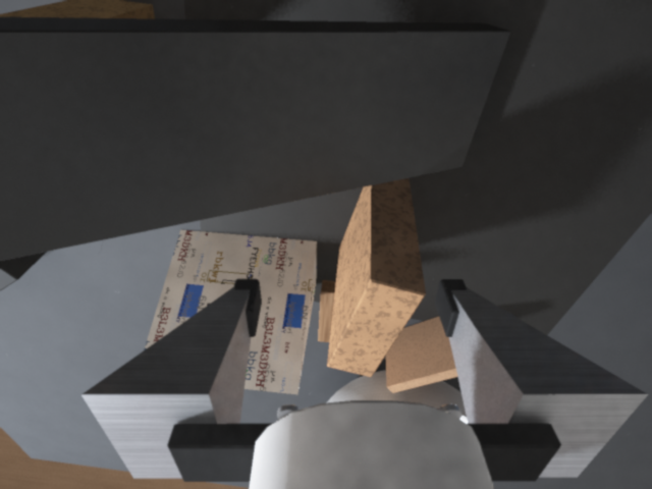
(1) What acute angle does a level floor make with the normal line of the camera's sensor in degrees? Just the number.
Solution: 51
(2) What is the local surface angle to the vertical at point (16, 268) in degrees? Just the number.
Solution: 0
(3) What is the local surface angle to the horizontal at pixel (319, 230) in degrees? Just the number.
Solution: 0
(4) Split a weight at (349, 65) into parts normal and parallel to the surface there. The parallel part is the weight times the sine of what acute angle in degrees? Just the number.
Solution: 34
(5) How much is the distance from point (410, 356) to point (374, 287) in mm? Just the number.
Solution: 176
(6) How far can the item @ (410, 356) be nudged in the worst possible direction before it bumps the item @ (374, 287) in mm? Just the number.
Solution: 89
